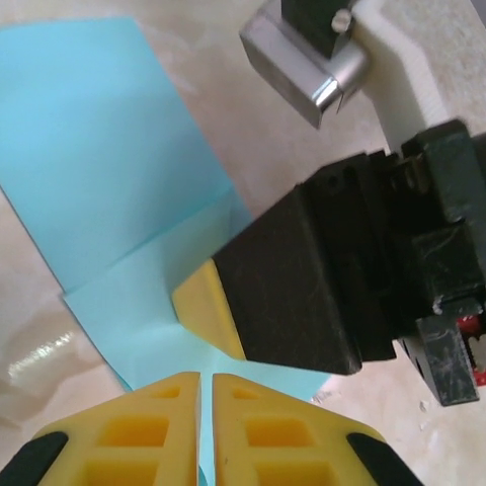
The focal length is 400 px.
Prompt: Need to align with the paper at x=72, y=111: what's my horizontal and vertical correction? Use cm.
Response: left by 5.6, up by 5.0

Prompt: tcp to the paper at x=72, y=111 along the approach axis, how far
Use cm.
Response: 10.2

